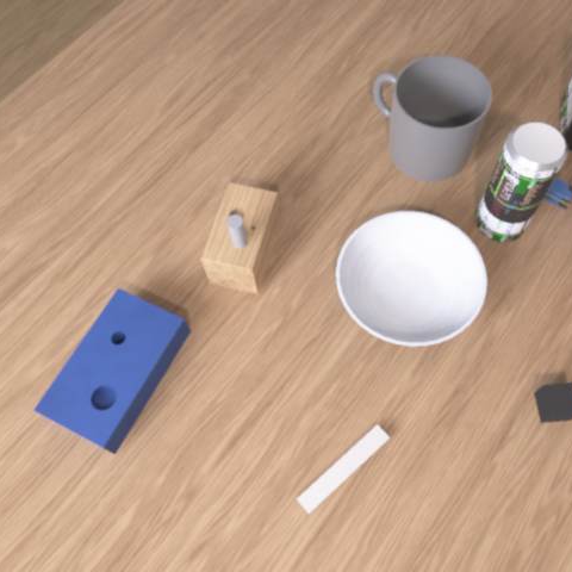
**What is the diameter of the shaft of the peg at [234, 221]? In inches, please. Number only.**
0.6

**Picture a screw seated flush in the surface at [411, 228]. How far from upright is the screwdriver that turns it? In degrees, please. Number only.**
55

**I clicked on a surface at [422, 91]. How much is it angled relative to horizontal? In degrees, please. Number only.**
89

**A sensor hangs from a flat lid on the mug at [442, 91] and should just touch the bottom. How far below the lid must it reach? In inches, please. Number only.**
3.4

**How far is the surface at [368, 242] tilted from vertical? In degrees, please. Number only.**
38

